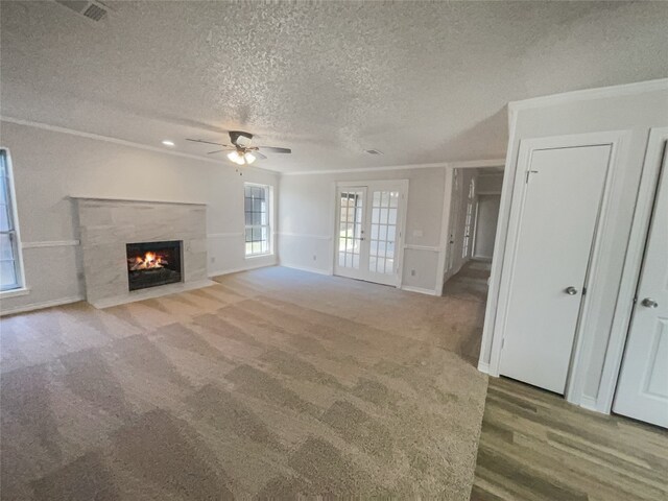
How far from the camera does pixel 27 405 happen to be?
6.33 feet

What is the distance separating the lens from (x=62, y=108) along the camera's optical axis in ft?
9.27

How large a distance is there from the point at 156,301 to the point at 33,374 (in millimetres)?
1919

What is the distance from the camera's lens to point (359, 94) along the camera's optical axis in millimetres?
2172

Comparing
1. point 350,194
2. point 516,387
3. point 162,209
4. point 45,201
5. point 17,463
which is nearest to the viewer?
point 17,463

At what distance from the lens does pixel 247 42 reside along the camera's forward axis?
1.57 metres

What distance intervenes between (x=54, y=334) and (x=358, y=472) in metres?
3.65

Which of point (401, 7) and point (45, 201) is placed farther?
point (45, 201)

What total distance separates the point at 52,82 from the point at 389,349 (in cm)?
404

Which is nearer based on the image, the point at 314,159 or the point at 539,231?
the point at 539,231

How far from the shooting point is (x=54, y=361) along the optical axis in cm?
247

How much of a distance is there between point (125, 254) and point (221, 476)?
4053 mm

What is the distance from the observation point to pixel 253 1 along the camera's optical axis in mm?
1261

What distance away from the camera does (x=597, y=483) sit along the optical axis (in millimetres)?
1538

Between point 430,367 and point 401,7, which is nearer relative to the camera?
point 401,7

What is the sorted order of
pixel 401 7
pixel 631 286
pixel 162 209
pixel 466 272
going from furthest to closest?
1. pixel 466 272
2. pixel 162 209
3. pixel 631 286
4. pixel 401 7

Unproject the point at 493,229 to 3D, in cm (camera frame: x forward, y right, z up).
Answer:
(880, 538, 72)

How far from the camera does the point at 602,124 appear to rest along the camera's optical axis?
6.53ft

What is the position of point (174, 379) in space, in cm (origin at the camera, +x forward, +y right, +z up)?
(229, -140, -113)

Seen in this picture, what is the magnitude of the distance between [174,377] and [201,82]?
2513mm

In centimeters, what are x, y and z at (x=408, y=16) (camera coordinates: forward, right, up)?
(131, 37, 118)

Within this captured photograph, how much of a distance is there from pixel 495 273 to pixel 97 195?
218 inches

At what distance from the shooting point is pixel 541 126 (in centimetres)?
220
